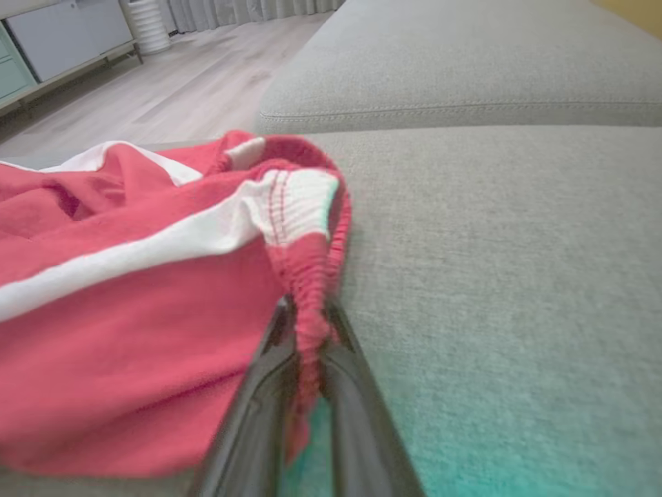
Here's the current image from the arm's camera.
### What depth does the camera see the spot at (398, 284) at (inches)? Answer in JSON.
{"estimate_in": 5}

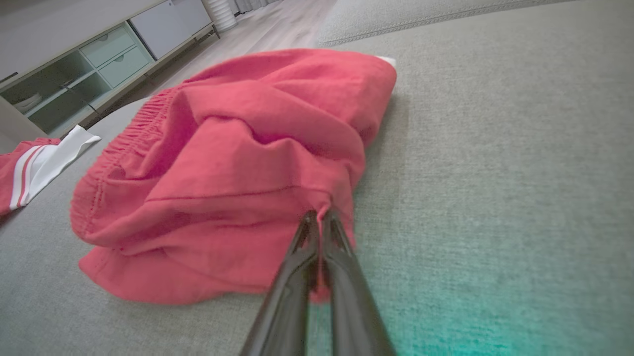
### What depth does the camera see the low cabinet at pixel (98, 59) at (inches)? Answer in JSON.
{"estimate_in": 62}

